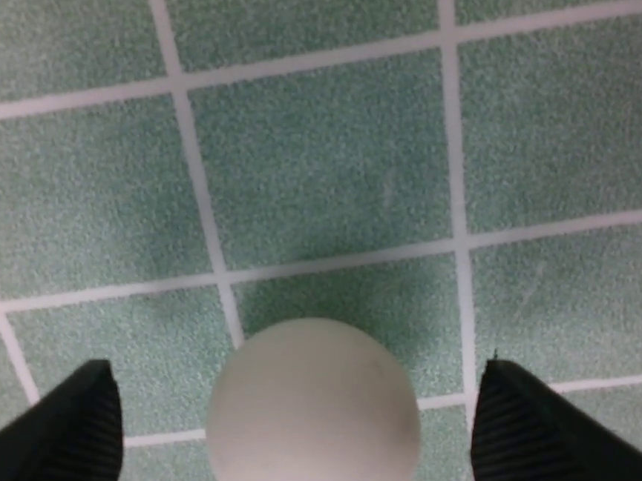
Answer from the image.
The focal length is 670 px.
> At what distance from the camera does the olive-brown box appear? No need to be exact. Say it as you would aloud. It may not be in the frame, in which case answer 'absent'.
absent
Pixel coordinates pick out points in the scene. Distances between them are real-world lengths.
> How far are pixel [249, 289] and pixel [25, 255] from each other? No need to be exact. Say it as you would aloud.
four centimetres
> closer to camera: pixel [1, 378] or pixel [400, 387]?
pixel [400, 387]
